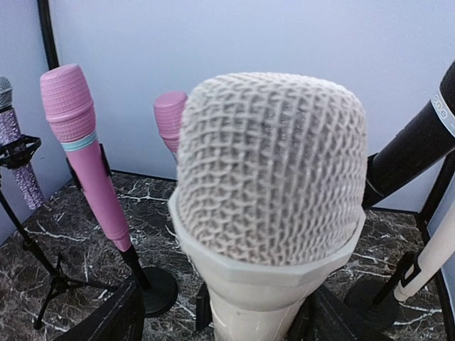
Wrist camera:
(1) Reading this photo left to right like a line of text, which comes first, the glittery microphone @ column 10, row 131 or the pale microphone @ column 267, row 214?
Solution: The glittery microphone
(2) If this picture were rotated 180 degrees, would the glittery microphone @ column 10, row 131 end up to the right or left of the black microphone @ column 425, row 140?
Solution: Right
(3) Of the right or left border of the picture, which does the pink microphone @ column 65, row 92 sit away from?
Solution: Right
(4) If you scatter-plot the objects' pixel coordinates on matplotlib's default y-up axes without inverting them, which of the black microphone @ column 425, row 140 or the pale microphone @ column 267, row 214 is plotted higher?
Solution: The pale microphone
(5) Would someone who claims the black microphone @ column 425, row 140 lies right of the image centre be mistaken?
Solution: No
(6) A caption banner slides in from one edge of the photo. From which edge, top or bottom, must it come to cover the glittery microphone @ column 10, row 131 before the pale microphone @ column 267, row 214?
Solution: Top
